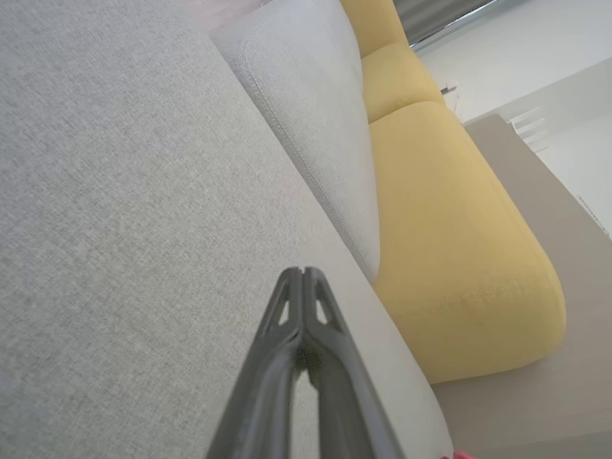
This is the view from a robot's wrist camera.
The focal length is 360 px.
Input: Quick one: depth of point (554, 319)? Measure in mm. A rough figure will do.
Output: 742 millimeters
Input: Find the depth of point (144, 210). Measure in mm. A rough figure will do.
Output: 191 millimeters
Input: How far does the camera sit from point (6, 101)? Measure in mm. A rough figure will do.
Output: 147 millimeters
